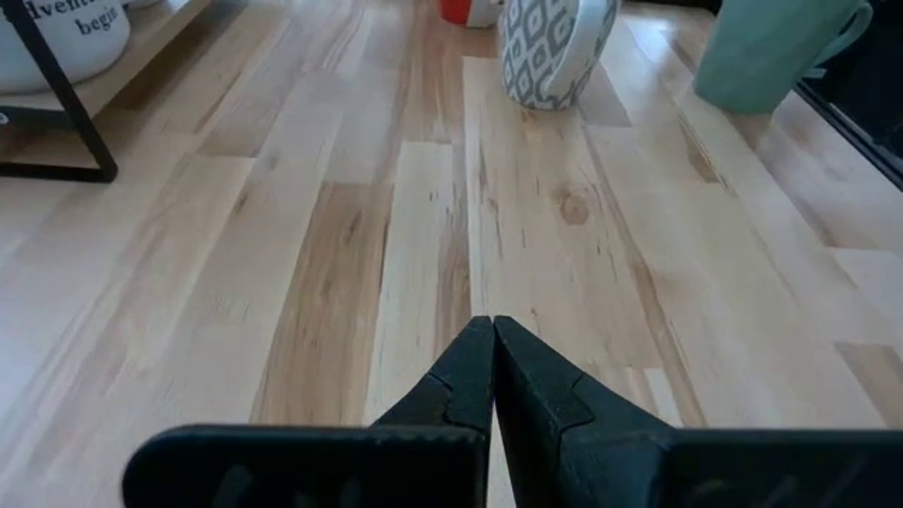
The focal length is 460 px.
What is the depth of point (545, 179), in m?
0.296
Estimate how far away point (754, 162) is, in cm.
33.5
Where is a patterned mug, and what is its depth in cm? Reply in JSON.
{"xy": [553, 30], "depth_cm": 30.3}
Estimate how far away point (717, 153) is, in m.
0.339
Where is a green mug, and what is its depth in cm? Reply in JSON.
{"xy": [776, 40], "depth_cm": 33.8}
